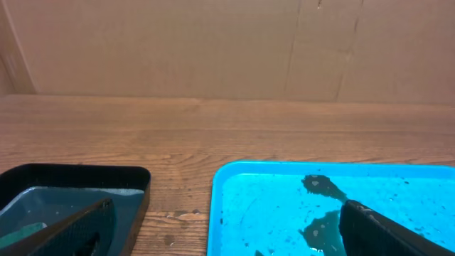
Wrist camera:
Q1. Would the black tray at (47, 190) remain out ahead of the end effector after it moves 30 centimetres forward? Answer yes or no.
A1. no

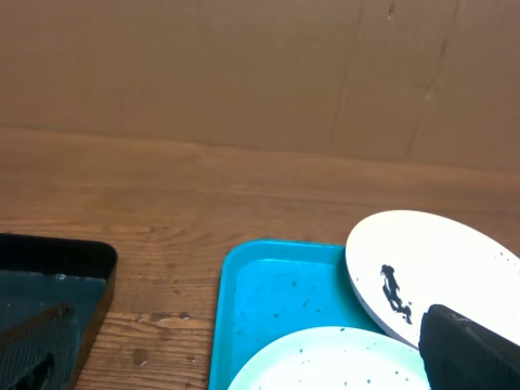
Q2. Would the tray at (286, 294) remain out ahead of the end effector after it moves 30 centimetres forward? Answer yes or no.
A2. no

